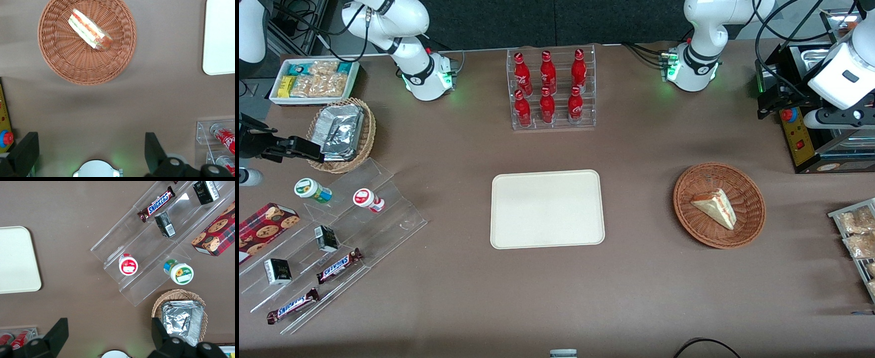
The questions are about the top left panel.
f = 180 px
[INFO] true width of the sandwich at (x=89, y=30): 0.054 m
[INFO] depth at the sandwich at (x=89, y=30): 0.485 m
[INFO] the tray at (x=232, y=32) depth value: 0.588 m
